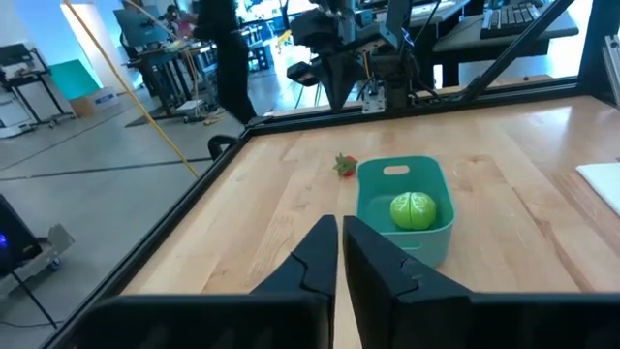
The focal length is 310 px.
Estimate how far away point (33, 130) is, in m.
5.41
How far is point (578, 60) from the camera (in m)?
0.61
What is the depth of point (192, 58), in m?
4.21
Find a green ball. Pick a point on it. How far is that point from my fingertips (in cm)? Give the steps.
Where the fingertips would meet: at (341, 232), depth ≈ 11.0 cm
Green ball: at (412, 206), depth ≈ 35.5 cm
Ahead = object depth − fingertip depth = 35.5 − 11.0 = 24.5 cm
Right of the fingertips ≈ 10.3 cm
Down from the fingertips ≈ 1.4 cm
Total distance = √(ahead² + right² + down²) = √(24.5² + 10.3² + 1.4²) = 26.6 cm
